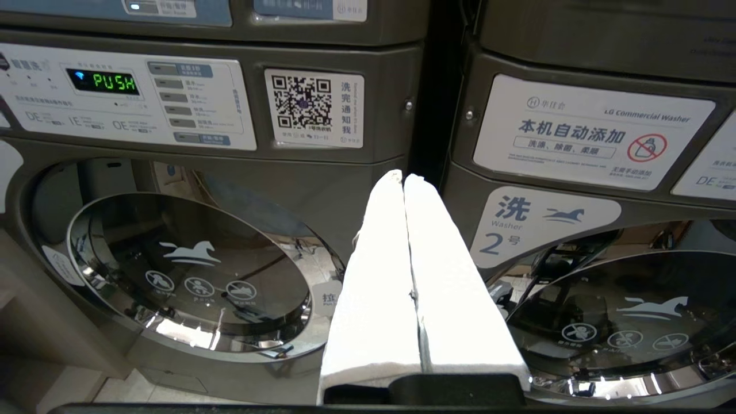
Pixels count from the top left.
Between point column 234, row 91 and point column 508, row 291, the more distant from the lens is point column 508, row 291.
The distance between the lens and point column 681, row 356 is 658 millimetres.
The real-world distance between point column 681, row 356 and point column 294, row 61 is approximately 797 millimetres.
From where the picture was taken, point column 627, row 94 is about 339 millimetres away.
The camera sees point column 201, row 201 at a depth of 517 millimetres.
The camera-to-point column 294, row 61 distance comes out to 361 millimetres.
